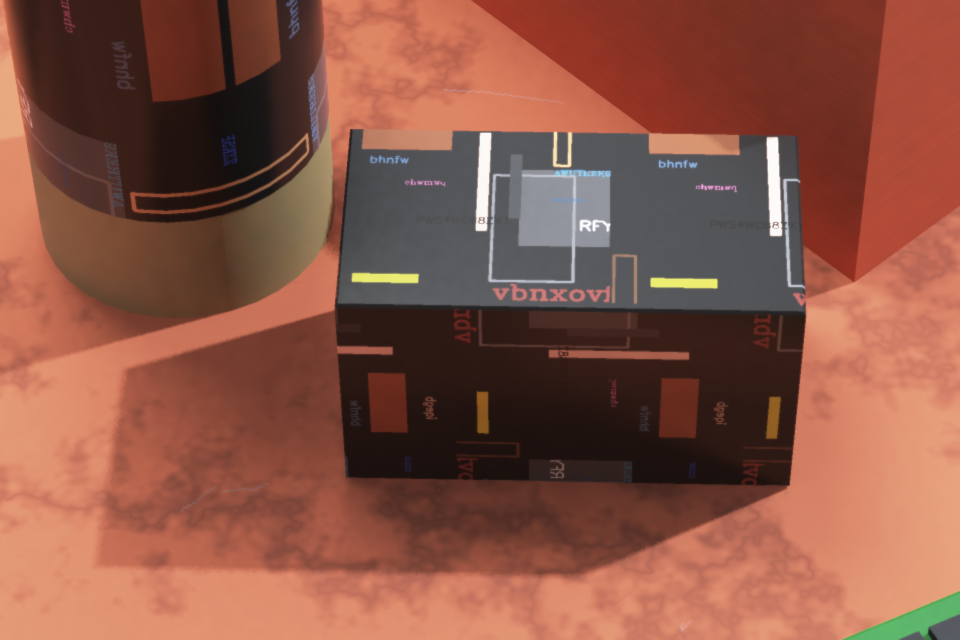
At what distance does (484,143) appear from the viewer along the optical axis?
2.794 feet

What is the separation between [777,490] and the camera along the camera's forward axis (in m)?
0.86

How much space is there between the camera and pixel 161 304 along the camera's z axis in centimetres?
90.3

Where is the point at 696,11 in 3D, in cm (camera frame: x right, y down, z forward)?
(6.2, -8.9, 90.2)

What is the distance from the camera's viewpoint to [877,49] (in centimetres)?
84.5

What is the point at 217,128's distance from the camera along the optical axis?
0.85 m

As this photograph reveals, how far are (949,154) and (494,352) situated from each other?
0.548 feet

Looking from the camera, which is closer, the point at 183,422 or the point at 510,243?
the point at 510,243

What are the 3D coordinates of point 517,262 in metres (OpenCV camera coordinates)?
(0.010, -0.015, 0.822)

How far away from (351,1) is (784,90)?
0.17m

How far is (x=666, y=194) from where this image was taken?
838 mm

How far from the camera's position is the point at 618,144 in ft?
2.79

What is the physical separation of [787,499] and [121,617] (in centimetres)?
18.4

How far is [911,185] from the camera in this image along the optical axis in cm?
90.3

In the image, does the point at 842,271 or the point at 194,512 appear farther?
the point at 842,271

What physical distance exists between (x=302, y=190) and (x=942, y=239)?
190 millimetres
